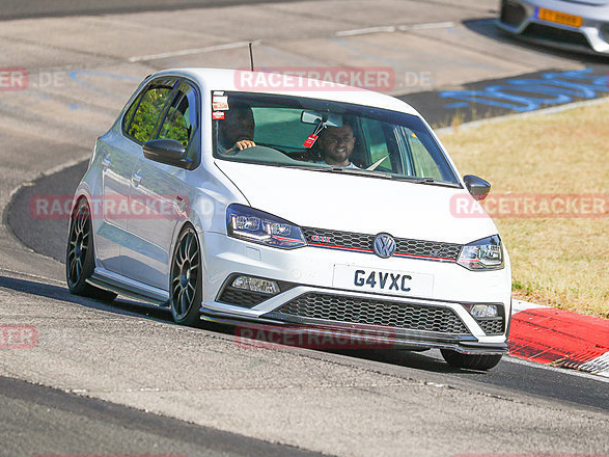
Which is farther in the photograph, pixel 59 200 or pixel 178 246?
pixel 59 200

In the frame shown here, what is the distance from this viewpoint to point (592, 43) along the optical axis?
42.3 metres

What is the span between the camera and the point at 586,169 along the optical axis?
3140 centimetres

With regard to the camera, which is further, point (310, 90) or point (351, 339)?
point (310, 90)

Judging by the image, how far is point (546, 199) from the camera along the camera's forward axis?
28689 mm

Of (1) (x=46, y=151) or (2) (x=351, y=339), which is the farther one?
(1) (x=46, y=151)

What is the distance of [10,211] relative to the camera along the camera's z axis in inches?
1030

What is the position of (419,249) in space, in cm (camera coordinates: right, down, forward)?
(68, 13, 1580)

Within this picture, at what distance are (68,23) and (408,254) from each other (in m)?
27.3

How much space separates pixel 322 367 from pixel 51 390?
2355 millimetres

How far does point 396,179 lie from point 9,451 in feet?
21.8

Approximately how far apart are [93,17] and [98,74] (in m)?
6.98

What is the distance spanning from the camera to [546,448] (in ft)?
42.2

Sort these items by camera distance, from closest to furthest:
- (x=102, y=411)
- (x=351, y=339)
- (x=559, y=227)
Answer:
(x=102, y=411)
(x=351, y=339)
(x=559, y=227)

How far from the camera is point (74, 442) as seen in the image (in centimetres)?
1135

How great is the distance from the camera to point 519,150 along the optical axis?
109 feet

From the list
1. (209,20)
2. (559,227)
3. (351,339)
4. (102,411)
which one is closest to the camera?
(102,411)

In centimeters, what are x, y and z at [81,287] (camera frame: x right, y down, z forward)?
(-164, 43, 1971)

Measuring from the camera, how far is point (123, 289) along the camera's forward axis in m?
18.1

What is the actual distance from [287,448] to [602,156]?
2128cm

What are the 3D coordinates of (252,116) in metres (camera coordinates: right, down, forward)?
(-0.34, -0.74, 17.76)

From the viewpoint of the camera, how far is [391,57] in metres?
41.8

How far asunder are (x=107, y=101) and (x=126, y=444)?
23535 millimetres
